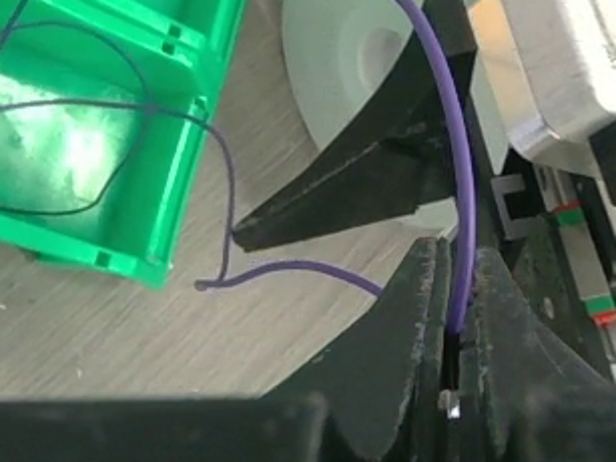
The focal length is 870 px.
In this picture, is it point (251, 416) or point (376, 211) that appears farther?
point (376, 211)

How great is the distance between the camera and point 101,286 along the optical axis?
20.78 inches

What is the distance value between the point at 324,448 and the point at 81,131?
498mm

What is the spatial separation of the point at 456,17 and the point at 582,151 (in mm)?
76

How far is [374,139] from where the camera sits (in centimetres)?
26.2

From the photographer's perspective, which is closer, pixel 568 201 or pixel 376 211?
pixel 568 201

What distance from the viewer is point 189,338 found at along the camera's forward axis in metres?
0.558

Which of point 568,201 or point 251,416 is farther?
point 568,201

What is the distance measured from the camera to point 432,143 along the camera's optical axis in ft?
0.874

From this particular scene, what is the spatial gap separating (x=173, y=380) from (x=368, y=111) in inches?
12.85

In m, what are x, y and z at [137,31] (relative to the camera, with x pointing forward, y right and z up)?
(0.453, -0.084, 0.102)

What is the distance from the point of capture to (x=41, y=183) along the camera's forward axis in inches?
19.92

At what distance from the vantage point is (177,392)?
584 millimetres

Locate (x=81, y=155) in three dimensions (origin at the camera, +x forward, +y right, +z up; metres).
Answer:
(0.518, -0.125, 0.044)

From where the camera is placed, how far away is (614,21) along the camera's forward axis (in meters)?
0.160

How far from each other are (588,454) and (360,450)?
15 millimetres

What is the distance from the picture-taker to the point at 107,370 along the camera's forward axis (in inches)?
20.86

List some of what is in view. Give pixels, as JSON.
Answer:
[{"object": "cable", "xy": [442, 83]}]
